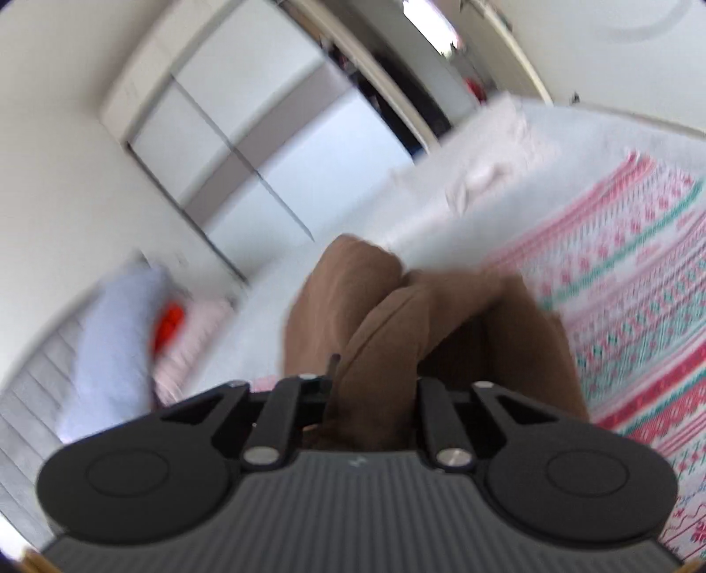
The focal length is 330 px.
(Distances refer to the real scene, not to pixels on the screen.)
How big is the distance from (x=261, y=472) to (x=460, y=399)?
5.7cm

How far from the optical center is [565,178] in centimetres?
43.5

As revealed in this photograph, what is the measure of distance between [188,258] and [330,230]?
1.487 m

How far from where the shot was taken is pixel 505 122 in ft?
2.467

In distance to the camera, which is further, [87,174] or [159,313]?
[87,174]

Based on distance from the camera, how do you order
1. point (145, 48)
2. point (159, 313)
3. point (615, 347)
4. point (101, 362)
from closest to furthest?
point (615, 347) < point (101, 362) < point (159, 313) < point (145, 48)

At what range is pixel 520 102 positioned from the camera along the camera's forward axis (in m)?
0.832

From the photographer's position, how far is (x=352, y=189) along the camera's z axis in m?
2.042

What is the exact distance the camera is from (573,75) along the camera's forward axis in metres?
1.064

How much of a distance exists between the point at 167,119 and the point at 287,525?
2.622 m

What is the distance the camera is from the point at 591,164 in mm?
404

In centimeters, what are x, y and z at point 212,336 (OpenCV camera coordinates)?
(-61.3, 21.3, 128.7)

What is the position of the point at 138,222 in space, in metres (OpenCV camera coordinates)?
(-1.584, -0.465, 1.961)

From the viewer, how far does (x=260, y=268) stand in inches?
97.26

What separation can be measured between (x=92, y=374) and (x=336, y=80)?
1.942 metres

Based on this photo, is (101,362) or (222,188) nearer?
(101,362)

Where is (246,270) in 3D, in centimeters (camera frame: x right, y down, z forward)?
(-88.1, -12.4, 250.3)

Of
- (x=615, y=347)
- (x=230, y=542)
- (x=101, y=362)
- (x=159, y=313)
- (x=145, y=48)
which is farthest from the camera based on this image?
(x=145, y=48)

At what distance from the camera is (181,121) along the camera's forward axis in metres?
1.880

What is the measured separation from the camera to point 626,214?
11.42 inches

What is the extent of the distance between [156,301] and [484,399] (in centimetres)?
136.8

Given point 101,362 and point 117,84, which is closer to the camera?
point 101,362

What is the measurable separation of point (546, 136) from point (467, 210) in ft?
0.883
